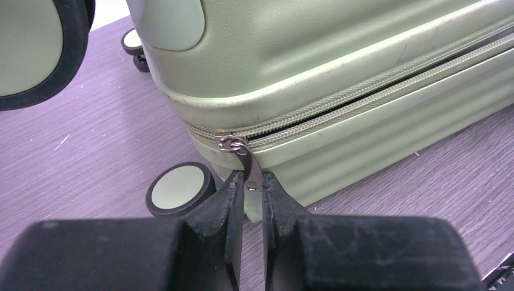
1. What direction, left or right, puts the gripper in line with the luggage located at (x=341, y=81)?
right
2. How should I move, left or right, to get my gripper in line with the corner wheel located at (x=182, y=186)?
left
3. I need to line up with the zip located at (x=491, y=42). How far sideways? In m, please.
0.134 m to the right
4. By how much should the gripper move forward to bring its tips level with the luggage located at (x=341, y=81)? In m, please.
0.015 m
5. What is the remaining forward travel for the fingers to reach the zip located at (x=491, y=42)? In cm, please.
5.6 cm
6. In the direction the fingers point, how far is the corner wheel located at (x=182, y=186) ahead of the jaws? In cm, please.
2.7 cm
